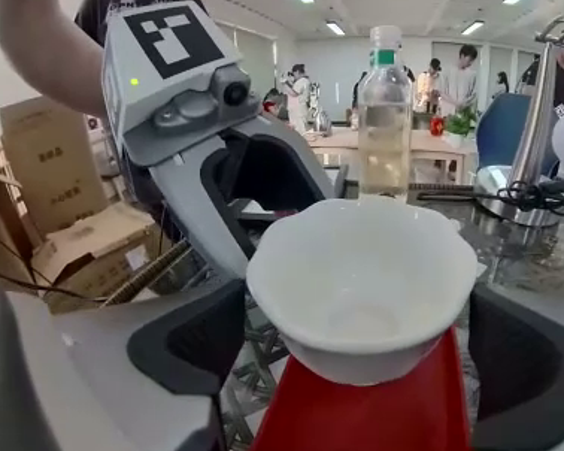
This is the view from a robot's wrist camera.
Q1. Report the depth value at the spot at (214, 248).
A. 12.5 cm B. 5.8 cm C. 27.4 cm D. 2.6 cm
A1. A

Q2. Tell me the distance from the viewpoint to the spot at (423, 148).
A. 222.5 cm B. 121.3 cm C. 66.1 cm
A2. B

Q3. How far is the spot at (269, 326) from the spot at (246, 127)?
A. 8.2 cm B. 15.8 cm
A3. B

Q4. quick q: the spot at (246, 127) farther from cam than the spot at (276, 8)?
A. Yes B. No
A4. B

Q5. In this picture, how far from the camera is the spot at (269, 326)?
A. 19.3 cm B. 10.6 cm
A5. A

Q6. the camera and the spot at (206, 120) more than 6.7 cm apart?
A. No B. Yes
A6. B

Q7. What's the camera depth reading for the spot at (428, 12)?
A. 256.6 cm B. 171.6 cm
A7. A

